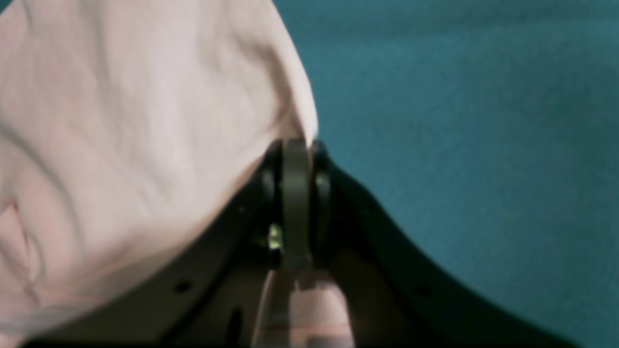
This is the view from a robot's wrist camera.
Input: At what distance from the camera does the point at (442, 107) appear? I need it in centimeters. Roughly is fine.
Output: 15 cm, roughly.
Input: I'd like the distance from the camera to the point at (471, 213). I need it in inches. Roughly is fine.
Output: Looks like 6 in.
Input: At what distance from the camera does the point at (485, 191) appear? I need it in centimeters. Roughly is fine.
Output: That's 14 cm.
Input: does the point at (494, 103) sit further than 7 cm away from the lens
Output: Yes
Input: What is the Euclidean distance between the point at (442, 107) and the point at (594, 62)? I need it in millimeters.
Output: approx 63 mm
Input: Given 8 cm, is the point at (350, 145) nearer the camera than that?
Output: No
